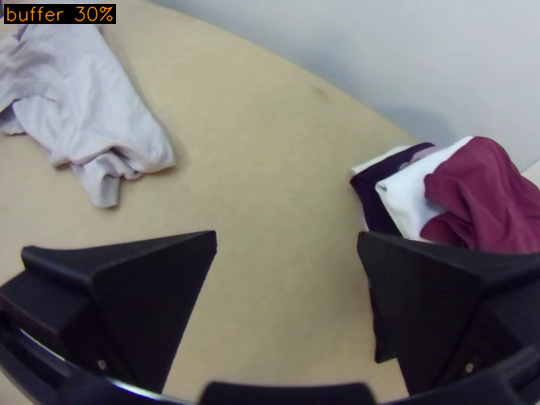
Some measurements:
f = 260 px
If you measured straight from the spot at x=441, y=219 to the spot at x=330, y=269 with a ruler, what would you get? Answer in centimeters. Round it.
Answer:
14
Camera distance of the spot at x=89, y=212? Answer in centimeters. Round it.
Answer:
23
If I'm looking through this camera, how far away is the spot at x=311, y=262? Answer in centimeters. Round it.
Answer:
29
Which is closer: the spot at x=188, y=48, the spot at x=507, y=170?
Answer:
spot at x=507, y=170
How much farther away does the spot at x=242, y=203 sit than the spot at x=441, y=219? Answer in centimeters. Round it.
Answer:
10
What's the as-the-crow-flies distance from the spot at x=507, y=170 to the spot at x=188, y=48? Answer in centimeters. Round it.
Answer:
51
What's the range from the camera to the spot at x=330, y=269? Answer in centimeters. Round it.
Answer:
30
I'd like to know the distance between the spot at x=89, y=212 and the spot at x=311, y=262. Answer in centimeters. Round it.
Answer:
26
